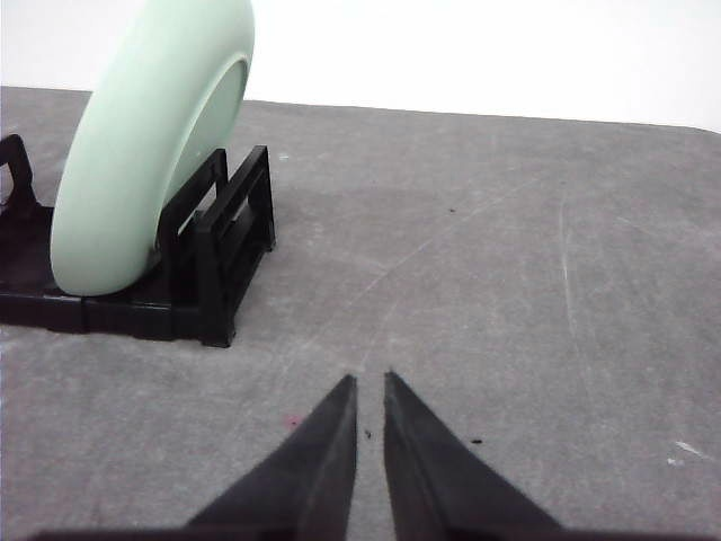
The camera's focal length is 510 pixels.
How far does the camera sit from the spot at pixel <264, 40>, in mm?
650
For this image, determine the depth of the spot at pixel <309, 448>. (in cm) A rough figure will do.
9
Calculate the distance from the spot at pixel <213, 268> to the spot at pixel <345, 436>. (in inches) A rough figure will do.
8
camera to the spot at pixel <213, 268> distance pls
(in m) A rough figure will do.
0.27
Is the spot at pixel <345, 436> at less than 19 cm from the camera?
yes
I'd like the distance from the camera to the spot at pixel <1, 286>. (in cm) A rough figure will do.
32
